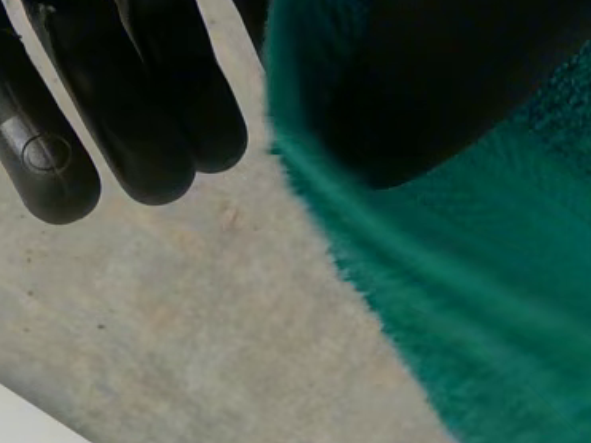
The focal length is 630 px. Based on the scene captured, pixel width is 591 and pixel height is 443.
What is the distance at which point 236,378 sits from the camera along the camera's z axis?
746 mm

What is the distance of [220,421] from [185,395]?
52 mm

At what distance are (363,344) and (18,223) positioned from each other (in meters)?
0.440

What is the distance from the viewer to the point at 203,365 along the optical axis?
0.742 m

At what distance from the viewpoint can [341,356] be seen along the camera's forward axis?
0.758 m

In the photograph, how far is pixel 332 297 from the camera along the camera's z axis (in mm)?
756

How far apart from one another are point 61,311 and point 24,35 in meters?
0.337

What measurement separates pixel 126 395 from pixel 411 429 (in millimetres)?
343

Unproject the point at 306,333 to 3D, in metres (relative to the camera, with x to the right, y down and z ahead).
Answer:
(0.012, 0.133, 0.753)

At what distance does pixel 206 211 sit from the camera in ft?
2.425

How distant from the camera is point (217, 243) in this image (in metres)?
0.741

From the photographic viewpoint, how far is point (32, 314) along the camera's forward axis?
72.3cm

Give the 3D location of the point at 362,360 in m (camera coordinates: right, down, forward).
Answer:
(0.078, 0.166, 0.761)

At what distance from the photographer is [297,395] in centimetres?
75.4

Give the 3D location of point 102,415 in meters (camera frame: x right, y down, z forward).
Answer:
(-0.231, 0.232, 0.730)

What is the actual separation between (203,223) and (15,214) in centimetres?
22.8

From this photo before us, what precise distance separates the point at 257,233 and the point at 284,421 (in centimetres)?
22.7

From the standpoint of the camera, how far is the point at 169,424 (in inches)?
29.08
